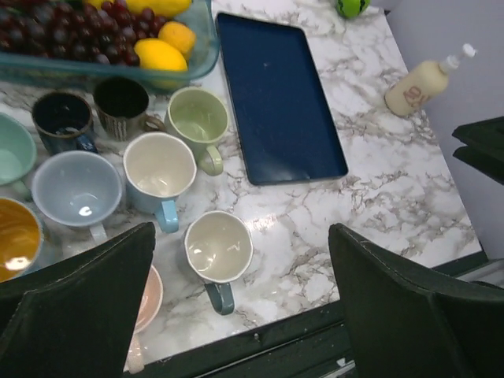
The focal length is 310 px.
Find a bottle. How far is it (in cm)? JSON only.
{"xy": [426, 82], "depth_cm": 64.9}
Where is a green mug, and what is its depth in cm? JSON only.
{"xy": [18, 150], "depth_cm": 38.6}
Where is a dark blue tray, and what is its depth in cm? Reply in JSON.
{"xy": [289, 141], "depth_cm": 58.6}
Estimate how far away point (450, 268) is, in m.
0.65
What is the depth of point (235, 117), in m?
0.55
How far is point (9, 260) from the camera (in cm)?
36.1
